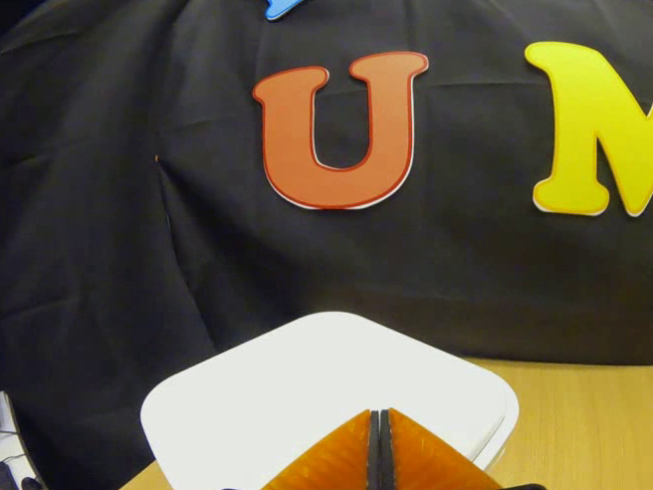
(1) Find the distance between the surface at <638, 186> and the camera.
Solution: 26.7 centimetres.
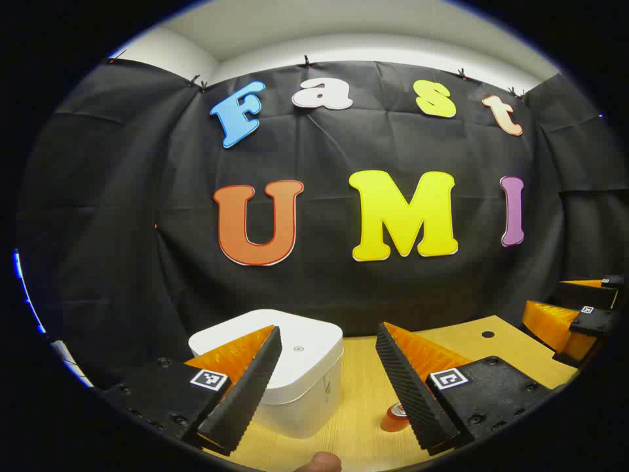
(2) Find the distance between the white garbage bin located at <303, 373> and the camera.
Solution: 18.0 centimetres.
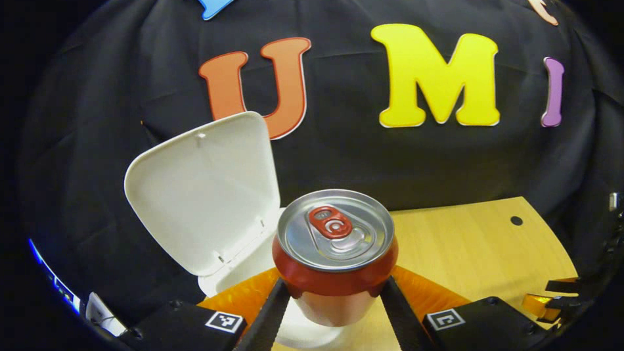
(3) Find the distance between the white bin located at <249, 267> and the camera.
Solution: 25.4 centimetres.
